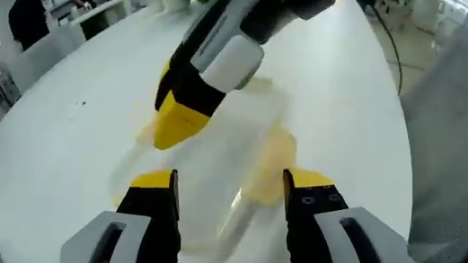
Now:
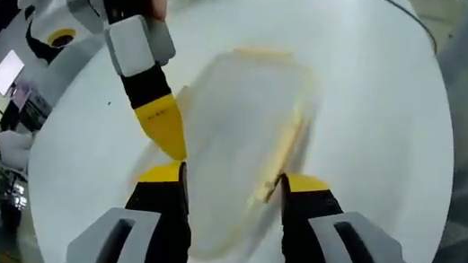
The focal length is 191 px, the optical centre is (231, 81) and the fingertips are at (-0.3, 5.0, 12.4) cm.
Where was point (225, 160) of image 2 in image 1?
[205, 170]
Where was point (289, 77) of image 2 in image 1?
[268, 101]
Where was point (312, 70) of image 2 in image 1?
[289, 97]
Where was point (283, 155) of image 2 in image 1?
[262, 169]
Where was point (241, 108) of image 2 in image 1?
[221, 124]
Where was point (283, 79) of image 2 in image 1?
[263, 102]
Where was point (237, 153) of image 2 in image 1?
[216, 164]
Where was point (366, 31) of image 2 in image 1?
[340, 71]
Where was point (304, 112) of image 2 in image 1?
[283, 132]
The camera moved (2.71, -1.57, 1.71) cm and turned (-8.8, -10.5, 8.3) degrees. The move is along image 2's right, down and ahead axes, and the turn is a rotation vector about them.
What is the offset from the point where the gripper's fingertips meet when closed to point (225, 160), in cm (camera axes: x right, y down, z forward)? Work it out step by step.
Same point in image 1: (205, 170)
Lens distortion: small
Corrected for the turn = (205, 170) rotated by (8.8, 10.5, -8.3) degrees = (251, 136)
Disparity in x = 251 - 225 = 26 px
Pixels from centre = 251 - 231 = 20 px
Depth = (focal length * move right - pixels from centre * move ahead) / disparity = (191 * 2.71 - 20 * 1.71) / 26 = (517.61 - 34.2) / 26 = 483.41 / 26 = 18.6 cm
Right of the camera ≈ -0.6 cm
Down from the camera ≈ 8.1 cm
From the fingertips = (right, down, depth) - fingertips = (-0.6, 8.1, 18.6) - (-0.3, 5.0, 12.4) = (-0.3, 3.1, 6.2) cm
Would the fingertips close on that exact spot? no
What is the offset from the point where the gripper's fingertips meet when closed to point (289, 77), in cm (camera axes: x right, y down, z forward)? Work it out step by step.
Same point in image 1: (268, 101)
Lens distortion: small
Corrected for the turn = (268, 101) rotated by (8.8, 10.5, -8.3) degrees = (306, 63)
Disparity in x = 306 - 289 = 17 px
Pixels from centre = 306 - 231 = 75 px
Depth = (focal length * move right - pixels from centre * move ahead) / disparity = (191 * 2.71 - 75 * 1.71) / 17 = (517.61 - 128.25) / 17 = 389.36 / 17 = 22.9 cm
Right of the camera ≈ 7.2 cm
Down from the camera ≈ -0.5 cm
From the fingertips = (right, down, depth) - fingertips = (7.2, -0.5, 22.9) - (-0.3, 5.0, 12.4) = (7.5, -5.5, 10.5) cm
Would the fingertips close on that exact spot? no
